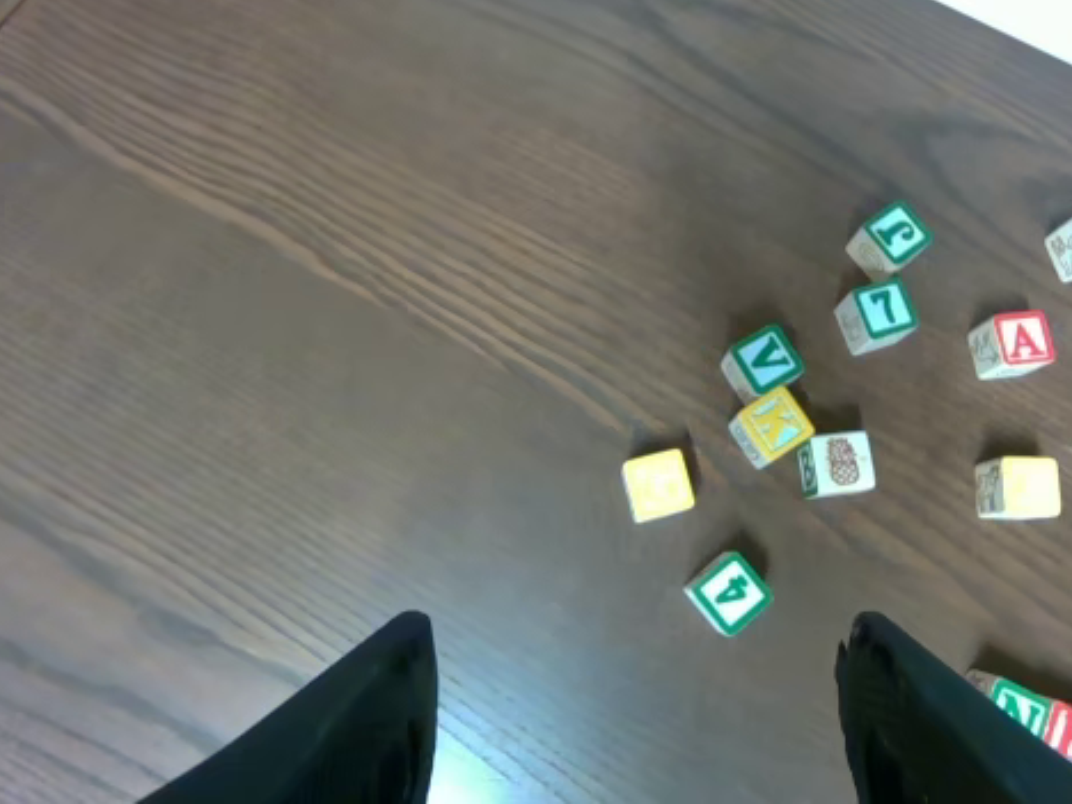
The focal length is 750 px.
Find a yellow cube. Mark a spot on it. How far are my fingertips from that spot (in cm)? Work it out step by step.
Where the fingertips would meet: pixel (625, 655), depth ≈ 9.5 cm
Yellow cube: pixel (656, 473), depth ≈ 37.3 cm
Ahead = object depth − fingertip depth = 37.3 − 9.5 = 27.8 cm
Right of the fingertips ≈ 1.3 cm
Down from the fingertips ≈ 0.6 cm
Distance = √(ahead² + right² + down²) = √(27.8² + 1.3² + 0.6²) = 27.8 cm
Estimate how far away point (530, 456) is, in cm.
40.2
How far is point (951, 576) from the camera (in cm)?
39.8
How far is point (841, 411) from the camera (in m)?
0.417
